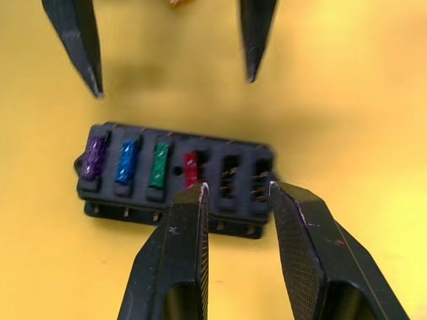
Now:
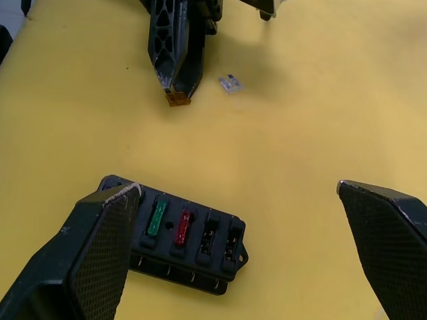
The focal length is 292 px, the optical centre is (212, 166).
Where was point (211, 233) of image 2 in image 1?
[233, 171]
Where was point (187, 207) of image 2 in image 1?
[198, 146]
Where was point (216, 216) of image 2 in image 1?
[235, 150]
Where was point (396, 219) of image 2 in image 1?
on the gripper
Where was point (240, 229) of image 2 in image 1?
[267, 160]
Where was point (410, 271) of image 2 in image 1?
on the gripper
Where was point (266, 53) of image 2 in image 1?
out of view
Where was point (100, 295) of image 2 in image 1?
on the gripper
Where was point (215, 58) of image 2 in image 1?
out of view
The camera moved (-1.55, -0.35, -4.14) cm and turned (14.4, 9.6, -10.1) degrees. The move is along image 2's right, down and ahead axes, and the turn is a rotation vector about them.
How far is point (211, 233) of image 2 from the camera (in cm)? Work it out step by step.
Same point in image 1: (233, 171)
Lens distortion: small
Without the rotation = (233, 171) rotated by (-14.4, -9.6, 10.1) degrees = (176, 246)
Parallax in x = 176 - 211 = -35 px
Pixels from centre = 176 - 212 = -36 px
Depth = (focal length * move right - pixels from centre * move ahead) / parallax = (292 * (-1.55) - (-36) * (-4.14)) / (-35) = (-452.6 - 149.04) / (-35) = -601.64 / (-35) = 17.2 cm
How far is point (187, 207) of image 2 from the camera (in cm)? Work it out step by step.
Same point in image 1: (198, 146)
Lens distortion: small
Without the rotation = (198, 146) rotated by (-14.4, -9.6, 10.1) degrees = (145, 213)
Parallax in x = 145 - 187 = -42 px
Pixels from centre = 145 - 212 = -67 px
Depth = (focal length * move right - pixels from centre * move ahead) / parallax = (292 * (-1.55) - (-67) * (-4.14)) / (-42) = (-452.6 - 277.38) / (-42) = -729.98 / (-42) = 17.4 cm
